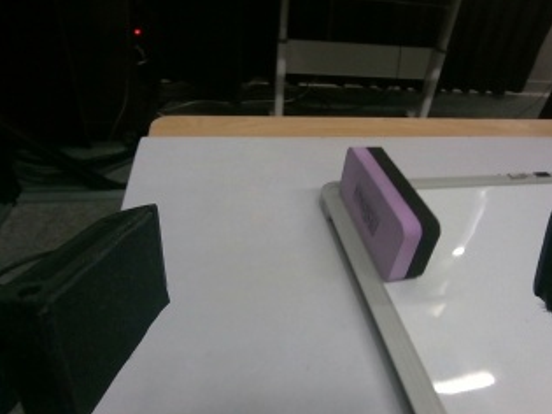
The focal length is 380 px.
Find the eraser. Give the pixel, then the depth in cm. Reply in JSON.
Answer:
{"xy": [389, 213], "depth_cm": 24.8}

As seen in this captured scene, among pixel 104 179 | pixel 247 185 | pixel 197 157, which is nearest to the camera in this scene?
pixel 247 185

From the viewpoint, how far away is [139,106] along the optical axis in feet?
4.948

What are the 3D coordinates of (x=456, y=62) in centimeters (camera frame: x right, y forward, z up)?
(102.9, 206.8, 82.6)

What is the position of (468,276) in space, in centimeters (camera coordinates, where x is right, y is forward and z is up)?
(14.2, 26.6, -5.1)

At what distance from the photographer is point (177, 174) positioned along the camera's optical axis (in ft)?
1.210

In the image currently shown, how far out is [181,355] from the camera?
22.1 cm

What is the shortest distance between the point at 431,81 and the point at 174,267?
1820mm

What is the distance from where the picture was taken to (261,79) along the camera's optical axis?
77.12 inches

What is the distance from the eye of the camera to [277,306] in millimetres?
249

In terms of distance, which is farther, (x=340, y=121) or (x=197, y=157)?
(x=340, y=121)

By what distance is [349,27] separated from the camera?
180.1 cm

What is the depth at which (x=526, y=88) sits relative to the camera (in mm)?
2255

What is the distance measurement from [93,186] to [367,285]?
1.324 metres

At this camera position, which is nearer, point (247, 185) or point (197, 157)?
point (247, 185)

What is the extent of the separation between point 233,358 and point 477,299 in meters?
0.167

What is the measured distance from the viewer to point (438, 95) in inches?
85.73

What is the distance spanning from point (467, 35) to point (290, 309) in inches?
88.84
